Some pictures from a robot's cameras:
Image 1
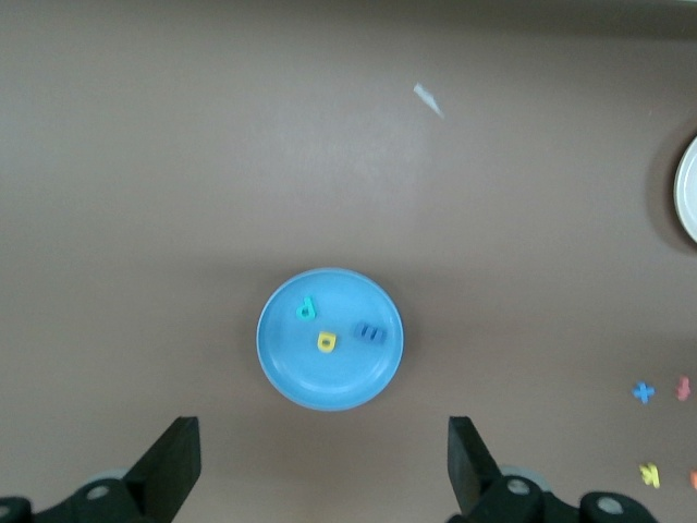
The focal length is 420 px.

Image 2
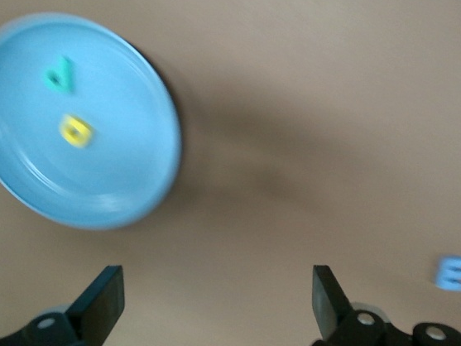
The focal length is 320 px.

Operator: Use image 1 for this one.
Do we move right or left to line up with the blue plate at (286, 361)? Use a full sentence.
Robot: With respect to the fingers, the blue plate at (286, 361) is located on the left.
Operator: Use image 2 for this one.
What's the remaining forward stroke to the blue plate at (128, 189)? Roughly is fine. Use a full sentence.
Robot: The forward distance from the fingertips along the tool axis to the blue plate at (128, 189) is 160mm.
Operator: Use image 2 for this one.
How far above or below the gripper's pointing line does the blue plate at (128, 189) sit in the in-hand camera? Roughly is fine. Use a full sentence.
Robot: The vertical component of the blue plate at (128, 189)'s offset from the gripper axis, in the wrist image, is 10mm up.
